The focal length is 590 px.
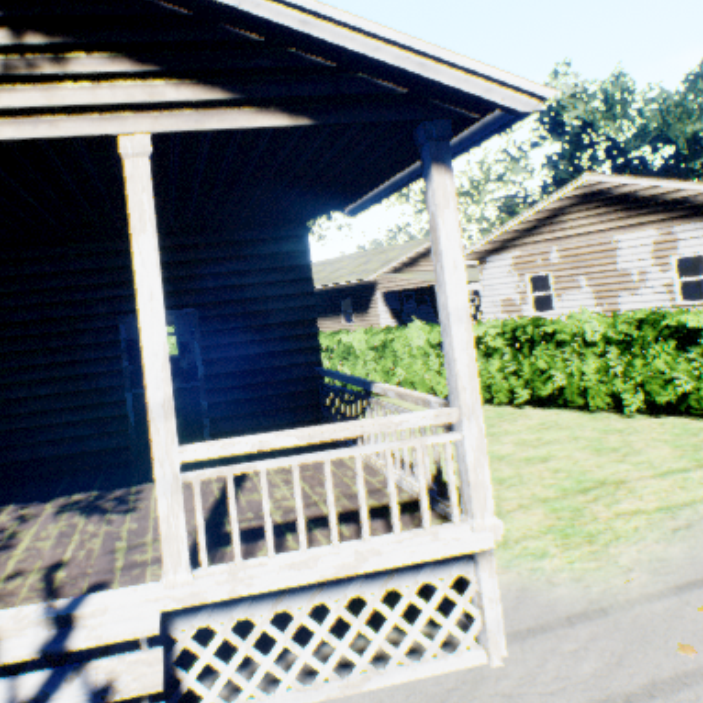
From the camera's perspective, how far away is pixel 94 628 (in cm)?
407

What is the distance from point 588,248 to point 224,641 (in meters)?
20.0

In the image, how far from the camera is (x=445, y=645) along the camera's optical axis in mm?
5578

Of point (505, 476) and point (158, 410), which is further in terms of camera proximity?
point (505, 476)

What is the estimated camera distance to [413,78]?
172 inches

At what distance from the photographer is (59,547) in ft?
18.2

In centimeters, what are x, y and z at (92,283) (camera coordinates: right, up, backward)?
(-407, 108, -866)

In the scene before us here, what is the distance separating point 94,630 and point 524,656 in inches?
137

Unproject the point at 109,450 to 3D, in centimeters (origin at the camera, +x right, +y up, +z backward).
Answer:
(-379, -151, -887)

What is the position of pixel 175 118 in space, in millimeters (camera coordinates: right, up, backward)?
(-1372, 1818, -4252)

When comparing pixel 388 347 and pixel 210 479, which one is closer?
pixel 210 479

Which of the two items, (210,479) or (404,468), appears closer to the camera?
(404,468)

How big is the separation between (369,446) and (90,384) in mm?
5658

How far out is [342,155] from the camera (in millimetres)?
5610

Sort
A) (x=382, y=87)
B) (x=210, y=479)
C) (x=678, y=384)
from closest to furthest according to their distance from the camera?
1. (x=382, y=87)
2. (x=210, y=479)
3. (x=678, y=384)

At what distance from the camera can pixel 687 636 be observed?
18.4 feet

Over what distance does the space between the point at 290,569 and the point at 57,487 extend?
15.4 ft

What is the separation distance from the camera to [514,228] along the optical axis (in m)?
24.0

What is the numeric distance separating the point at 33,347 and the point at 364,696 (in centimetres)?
663

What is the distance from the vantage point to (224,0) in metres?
3.83

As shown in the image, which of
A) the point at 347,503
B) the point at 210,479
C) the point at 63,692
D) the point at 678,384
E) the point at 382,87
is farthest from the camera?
the point at 678,384

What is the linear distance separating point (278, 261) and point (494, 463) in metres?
5.25

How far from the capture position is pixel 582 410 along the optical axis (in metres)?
15.1
